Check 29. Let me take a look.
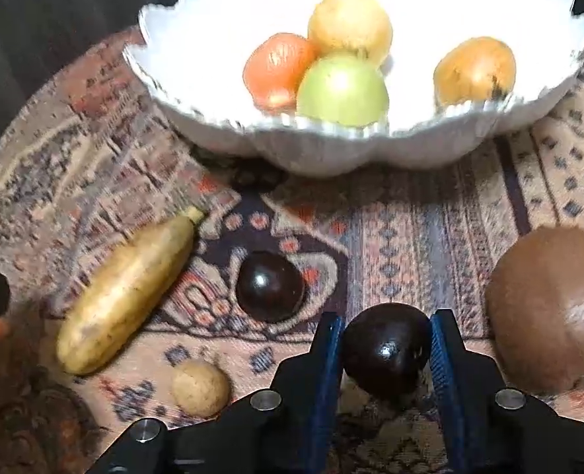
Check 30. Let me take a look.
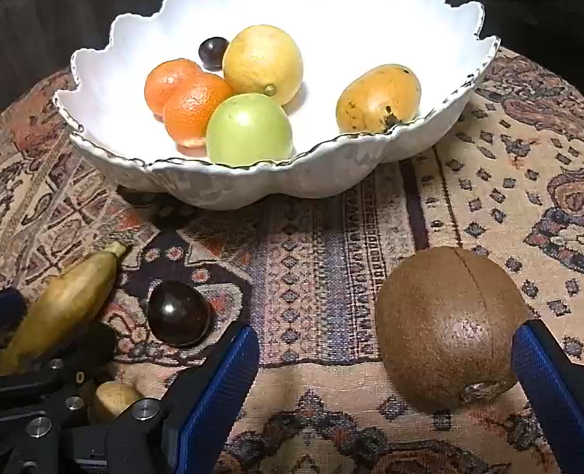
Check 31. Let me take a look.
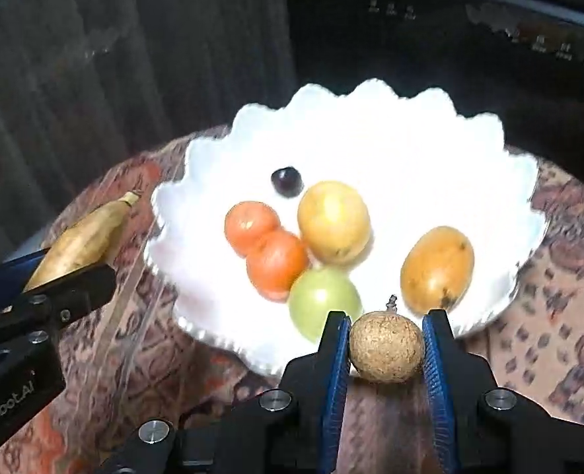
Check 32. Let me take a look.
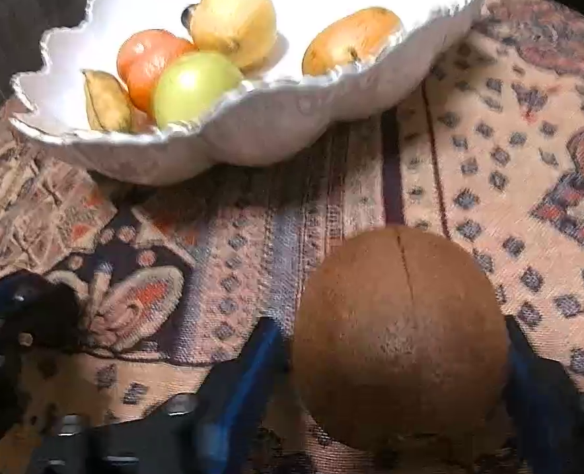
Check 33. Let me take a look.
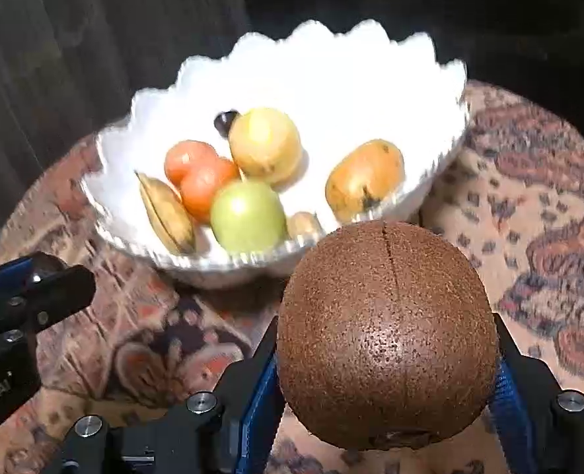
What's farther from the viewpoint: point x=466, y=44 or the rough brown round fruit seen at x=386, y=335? point x=466, y=44
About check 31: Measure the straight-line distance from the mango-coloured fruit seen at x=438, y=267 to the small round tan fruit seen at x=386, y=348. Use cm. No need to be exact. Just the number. 15
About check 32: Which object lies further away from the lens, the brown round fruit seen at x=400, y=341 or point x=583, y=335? point x=583, y=335
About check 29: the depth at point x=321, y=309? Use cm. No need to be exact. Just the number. 17
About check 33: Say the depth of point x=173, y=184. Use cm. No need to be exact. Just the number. 32
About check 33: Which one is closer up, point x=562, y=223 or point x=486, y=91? point x=562, y=223
